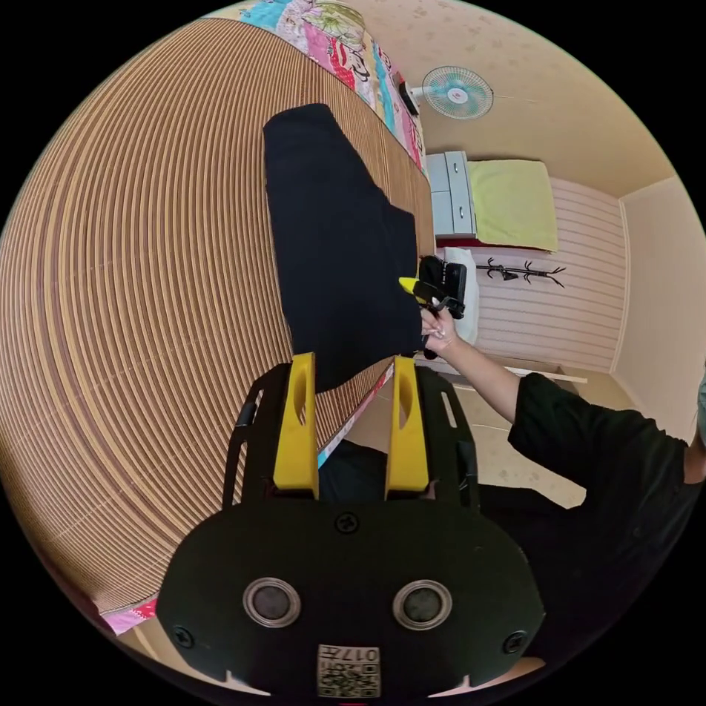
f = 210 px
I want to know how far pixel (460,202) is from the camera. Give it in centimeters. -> 151.7 cm
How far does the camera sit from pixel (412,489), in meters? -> 0.059 m
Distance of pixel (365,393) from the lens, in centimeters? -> 50.1 cm
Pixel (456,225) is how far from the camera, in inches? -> 64.2 in
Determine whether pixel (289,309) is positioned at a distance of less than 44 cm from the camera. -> yes
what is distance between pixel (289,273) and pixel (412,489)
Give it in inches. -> 10.5 in
